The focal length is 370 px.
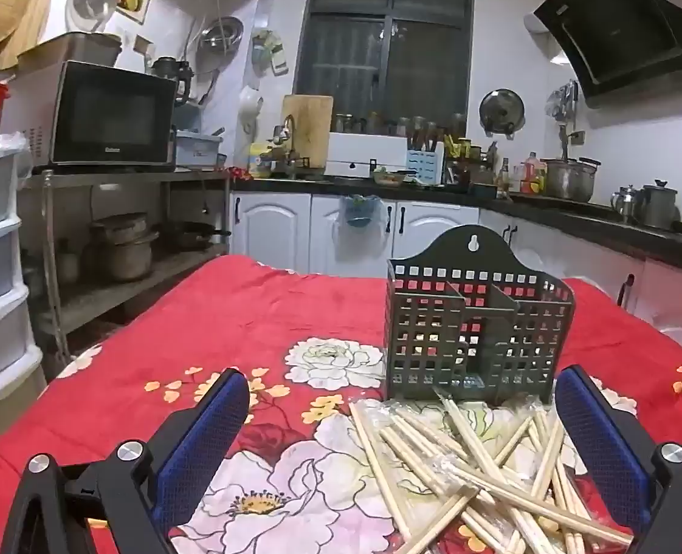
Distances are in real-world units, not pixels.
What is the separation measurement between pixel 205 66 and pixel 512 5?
2050 mm

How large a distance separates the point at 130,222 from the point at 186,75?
0.605 m

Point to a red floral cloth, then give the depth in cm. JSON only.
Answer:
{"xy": [185, 324], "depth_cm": 46.5}

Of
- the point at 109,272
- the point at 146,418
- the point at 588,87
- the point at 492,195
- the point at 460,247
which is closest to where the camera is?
the point at 146,418

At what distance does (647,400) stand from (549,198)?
1108mm

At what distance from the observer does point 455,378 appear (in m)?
0.326

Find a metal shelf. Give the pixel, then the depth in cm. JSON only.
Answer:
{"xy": [124, 178], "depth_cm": 92.7}

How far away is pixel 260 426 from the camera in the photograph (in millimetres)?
287

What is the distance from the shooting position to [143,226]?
112.5 cm

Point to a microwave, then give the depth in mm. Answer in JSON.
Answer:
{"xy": [112, 114], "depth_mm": 792}

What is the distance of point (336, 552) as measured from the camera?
6.65 inches

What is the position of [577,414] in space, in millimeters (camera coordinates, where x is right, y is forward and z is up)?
(62, 81, -38)

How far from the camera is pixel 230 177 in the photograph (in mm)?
1754

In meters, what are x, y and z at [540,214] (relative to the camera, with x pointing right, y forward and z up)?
(0.616, 1.037, 0.196)

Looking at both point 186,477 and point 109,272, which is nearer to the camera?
point 186,477

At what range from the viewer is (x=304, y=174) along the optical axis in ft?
7.277

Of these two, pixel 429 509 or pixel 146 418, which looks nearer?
pixel 429 509

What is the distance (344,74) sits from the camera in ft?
7.520

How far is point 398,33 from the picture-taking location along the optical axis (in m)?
2.152

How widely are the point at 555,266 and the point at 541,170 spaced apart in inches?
42.46

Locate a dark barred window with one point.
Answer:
(391, 32)
